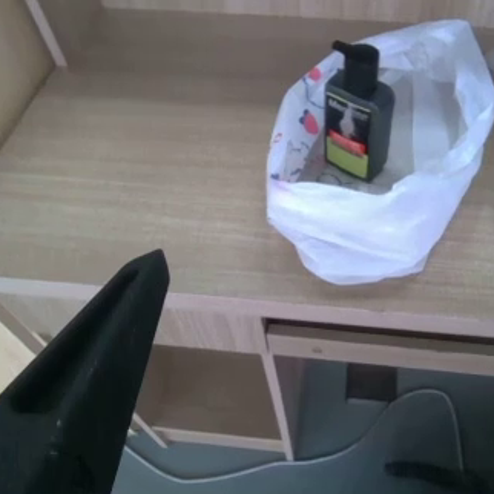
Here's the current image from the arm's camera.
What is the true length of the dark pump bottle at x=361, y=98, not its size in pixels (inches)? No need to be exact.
5 inches
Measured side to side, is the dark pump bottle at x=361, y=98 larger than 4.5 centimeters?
yep
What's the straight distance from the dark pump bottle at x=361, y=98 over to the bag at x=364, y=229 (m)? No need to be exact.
0.13 meters
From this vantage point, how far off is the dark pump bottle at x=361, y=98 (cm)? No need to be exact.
45 centimeters
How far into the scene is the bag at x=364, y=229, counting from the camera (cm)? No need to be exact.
41 centimeters
